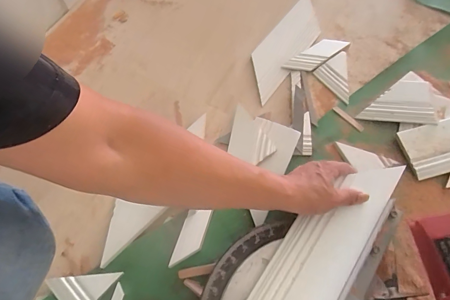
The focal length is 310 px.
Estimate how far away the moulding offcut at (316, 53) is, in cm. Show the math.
Opposite edges: (282, 67), (350, 43)
True span ≈ 16.9 cm
Apparent span = √((350 - 282)² + (67 - 43)²) = 72 px
Distance from the camera = focal length · true span / apparent span = 310 · 16.9 / 72 = 72.8 cm
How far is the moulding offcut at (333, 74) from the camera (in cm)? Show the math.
Opposite edges: (344, 51), (344, 103)
True span ≈ 11.8 cm
Apparent span = 103 - 51 = 52 px
Distance from the camera = focal length · true span / apparent span = 310 · 11.8 / 52 = 70.3 cm
